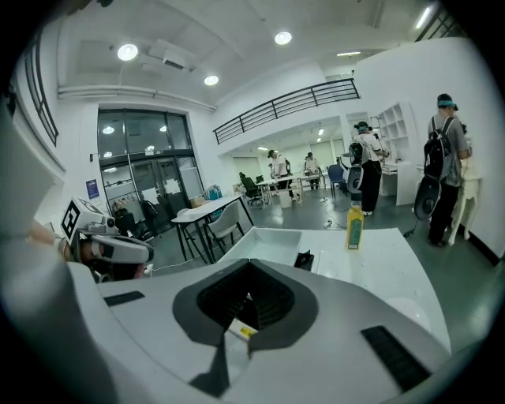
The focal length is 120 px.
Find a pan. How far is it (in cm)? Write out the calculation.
Location: (273, 243)
Edges: (236, 243), (299, 248)
Apparent size = √((299 − 236)² + (248 − 243)²) = 63 px
Physical size ≈ 17.9 cm
Distance from the camera = focal length × physical size / apparent size = 120 × 17.9 / 63 = 34.1 cm
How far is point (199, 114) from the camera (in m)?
4.750
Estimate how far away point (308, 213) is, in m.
2.407
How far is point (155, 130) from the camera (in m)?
3.472
